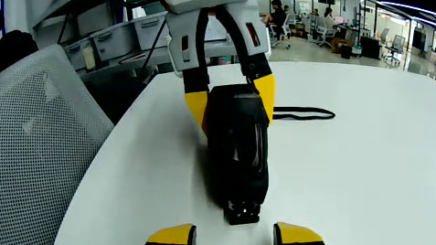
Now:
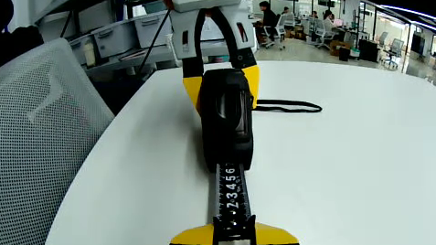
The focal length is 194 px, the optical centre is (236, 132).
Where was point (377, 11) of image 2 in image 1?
[377, 7]
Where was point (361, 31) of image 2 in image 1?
[362, 28]
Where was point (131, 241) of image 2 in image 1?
out of view
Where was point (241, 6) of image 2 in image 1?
[250, 3]
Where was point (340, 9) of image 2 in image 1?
[340, 6]
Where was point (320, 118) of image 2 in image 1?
[331, 124]
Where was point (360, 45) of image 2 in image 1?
[362, 42]
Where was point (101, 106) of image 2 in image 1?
[100, 116]
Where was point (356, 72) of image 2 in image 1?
[363, 73]
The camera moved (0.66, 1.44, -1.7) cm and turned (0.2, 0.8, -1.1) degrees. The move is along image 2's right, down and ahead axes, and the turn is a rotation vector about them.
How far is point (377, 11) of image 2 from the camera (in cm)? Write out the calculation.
Same point in image 1: (377, 7)
Lens distortion: too large to triangulate
Estimated depth ≈ 386.5 cm
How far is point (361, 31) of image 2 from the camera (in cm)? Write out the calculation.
Same point in image 1: (362, 28)
Lens distortion: too large to triangulate
Estimated depth ≈ 378.8 cm
